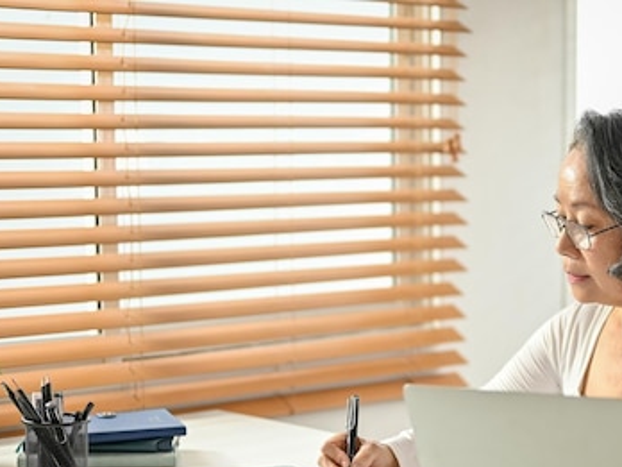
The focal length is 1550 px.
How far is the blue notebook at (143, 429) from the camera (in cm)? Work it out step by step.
Opposite edges: (87, 433), (184, 424)
Actual size ≈ 15.2 cm
Size in the image = √((184 − 87)² + (433 − 424)²) = 97 px
Distance from the camera = focal length × actual size ÷ size in the image = 1550 × 15.2 ÷ 97 = 242.9 cm
